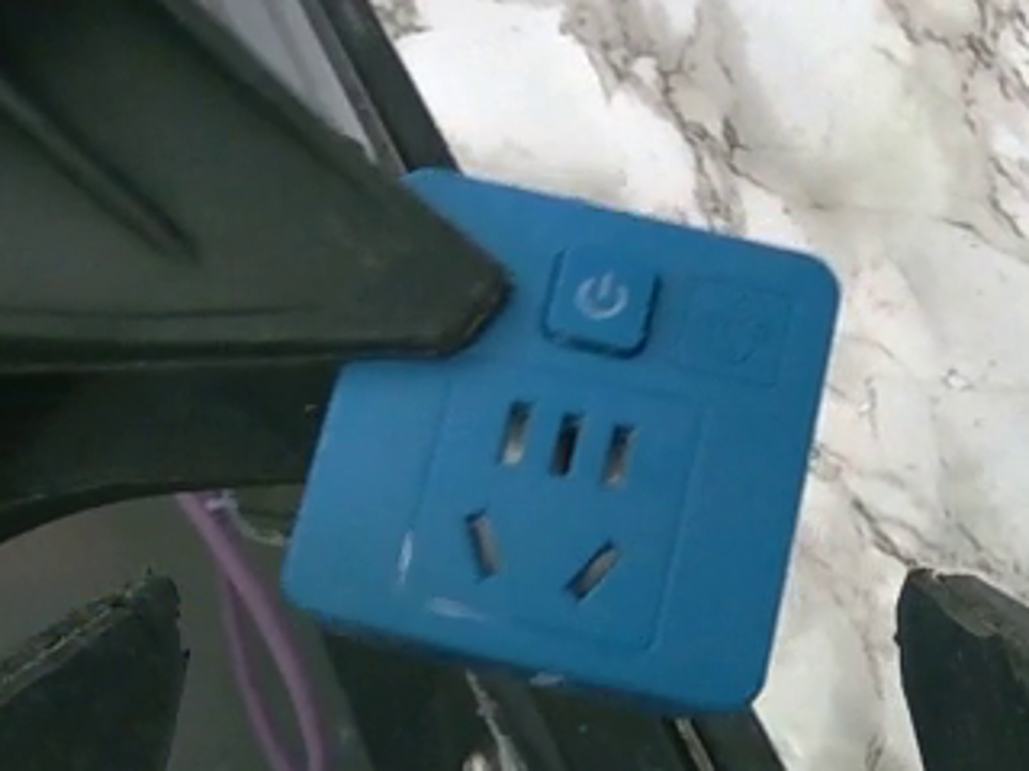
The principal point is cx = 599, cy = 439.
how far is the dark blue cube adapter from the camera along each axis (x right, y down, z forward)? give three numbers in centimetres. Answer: (-0.5, 0.7, 14.9)
